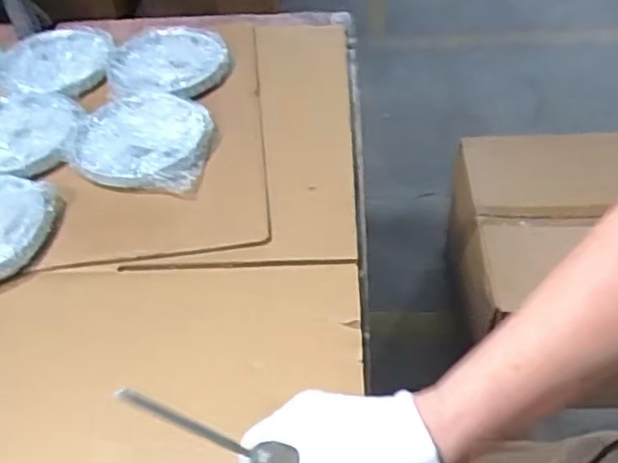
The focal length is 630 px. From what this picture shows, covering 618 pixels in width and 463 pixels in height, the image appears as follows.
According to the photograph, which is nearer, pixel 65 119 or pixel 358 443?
pixel 358 443

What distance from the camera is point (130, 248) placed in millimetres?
598

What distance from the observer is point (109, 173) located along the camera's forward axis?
647 mm

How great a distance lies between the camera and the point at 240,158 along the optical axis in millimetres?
803

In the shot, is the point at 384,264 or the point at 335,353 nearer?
the point at 335,353

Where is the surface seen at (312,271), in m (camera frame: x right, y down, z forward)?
(0.003, 0.036, 0.568)

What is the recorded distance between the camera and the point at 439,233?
1593mm

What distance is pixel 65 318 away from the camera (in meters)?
0.543

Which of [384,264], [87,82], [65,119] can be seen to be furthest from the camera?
[384,264]

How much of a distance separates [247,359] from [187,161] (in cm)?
24.1

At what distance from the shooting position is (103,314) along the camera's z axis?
0.543 meters

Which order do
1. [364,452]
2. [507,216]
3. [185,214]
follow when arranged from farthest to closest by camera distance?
[507,216], [185,214], [364,452]

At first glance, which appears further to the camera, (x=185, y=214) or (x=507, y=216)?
(x=507, y=216)

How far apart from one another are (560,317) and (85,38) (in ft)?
2.450

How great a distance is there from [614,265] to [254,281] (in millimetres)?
310

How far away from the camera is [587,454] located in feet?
1.640

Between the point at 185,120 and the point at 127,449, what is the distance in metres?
0.368

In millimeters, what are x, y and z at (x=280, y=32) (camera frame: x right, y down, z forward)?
(-42, -291, 927)

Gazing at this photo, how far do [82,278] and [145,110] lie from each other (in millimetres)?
235

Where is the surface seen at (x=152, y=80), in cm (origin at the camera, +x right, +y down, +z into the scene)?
(-18.9, -18.2, 76.6)

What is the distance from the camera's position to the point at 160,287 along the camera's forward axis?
56.3 cm

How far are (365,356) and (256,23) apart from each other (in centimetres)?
59.1

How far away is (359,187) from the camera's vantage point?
0.649 metres
